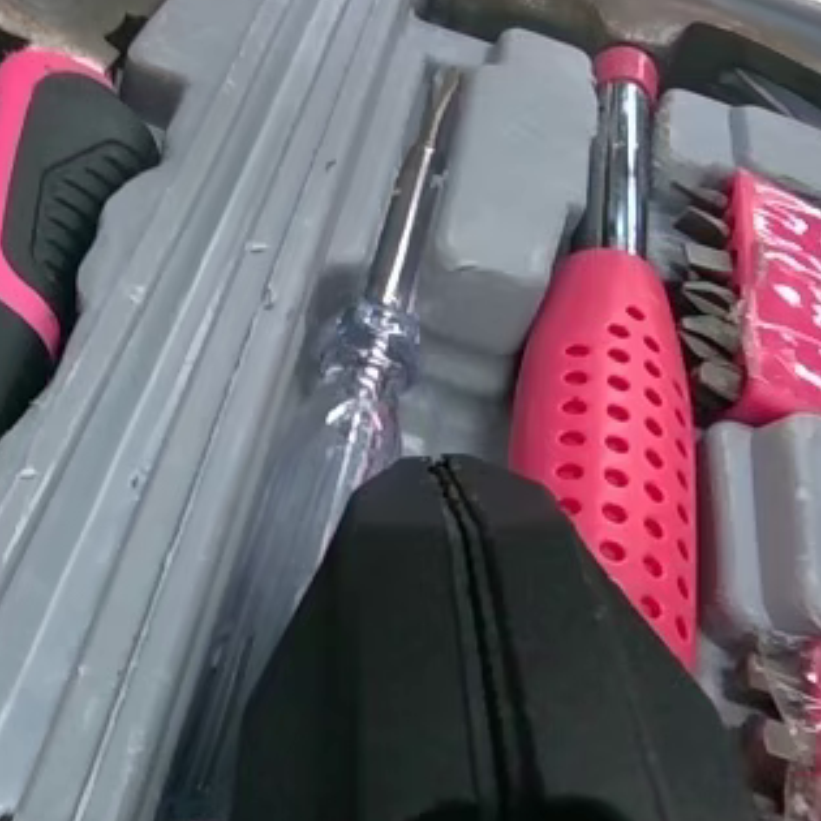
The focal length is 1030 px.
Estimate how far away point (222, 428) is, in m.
0.106
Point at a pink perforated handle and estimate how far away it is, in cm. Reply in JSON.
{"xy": [600, 428], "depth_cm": 12.3}
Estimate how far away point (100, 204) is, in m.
0.126
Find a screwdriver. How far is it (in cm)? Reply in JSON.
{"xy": [340, 441], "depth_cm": 11.5}
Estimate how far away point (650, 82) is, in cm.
17.7
